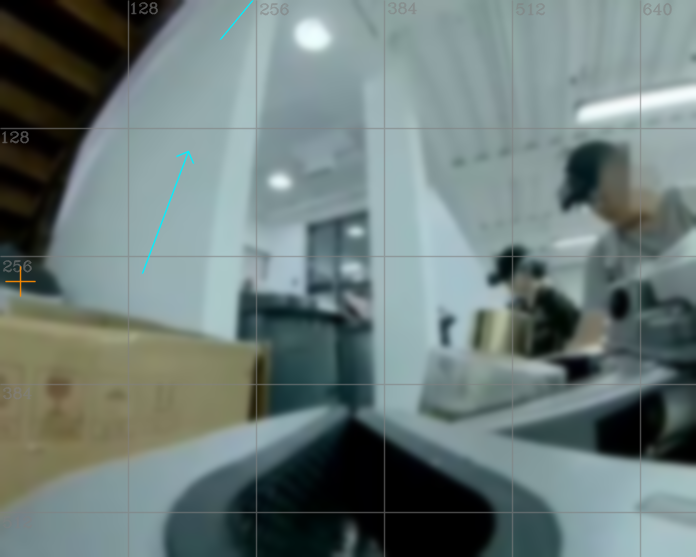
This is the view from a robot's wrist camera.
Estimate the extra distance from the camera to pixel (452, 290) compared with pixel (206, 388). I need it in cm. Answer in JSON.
{"value_cm": 440}
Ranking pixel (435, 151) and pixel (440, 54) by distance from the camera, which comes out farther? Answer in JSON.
{"value": "pixel (435, 151)"}
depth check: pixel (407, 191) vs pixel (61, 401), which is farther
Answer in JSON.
{"value": "pixel (407, 191)"}
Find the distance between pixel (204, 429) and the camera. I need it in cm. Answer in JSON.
{"value_cm": 38}
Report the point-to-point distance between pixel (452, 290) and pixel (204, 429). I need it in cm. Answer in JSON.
{"value_cm": 475}
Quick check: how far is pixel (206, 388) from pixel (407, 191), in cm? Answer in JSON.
{"value_cm": 125}
